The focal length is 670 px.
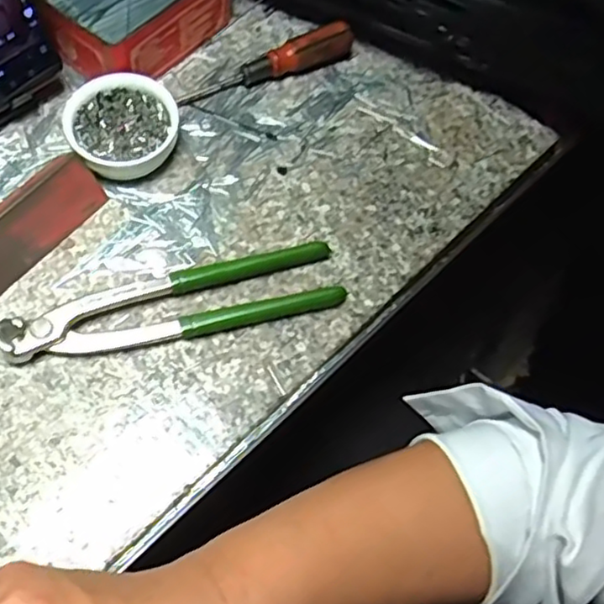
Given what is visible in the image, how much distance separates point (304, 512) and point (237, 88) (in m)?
0.317

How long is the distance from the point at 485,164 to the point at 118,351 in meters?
0.273

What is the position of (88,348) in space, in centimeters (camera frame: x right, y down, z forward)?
(-12.4, 2.7, 37.2)

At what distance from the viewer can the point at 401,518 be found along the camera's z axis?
0.289m

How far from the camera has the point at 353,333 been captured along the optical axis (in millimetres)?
405

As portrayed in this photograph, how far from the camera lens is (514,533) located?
311 millimetres

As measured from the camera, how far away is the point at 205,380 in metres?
0.376

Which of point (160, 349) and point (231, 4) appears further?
point (231, 4)

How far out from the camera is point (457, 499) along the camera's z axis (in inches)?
11.90

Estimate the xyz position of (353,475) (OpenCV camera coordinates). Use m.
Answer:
(0.022, 0.077, 0.299)

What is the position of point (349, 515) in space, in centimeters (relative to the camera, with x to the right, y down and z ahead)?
(1.9, 9.0, 28.1)

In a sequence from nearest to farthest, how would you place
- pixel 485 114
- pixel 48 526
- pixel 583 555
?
pixel 583 555, pixel 48 526, pixel 485 114

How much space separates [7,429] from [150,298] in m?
0.111

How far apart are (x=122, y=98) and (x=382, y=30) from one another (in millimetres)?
188

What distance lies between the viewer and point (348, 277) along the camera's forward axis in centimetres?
42.2

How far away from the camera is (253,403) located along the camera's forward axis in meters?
0.374

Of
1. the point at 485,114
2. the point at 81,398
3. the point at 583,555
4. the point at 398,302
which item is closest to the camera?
the point at 583,555

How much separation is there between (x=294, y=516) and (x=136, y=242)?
21.2 cm

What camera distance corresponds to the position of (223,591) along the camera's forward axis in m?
0.243

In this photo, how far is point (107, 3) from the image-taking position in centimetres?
46.6

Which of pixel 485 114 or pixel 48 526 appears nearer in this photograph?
pixel 48 526

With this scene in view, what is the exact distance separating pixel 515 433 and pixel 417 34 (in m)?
0.285

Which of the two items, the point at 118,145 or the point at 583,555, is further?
the point at 118,145
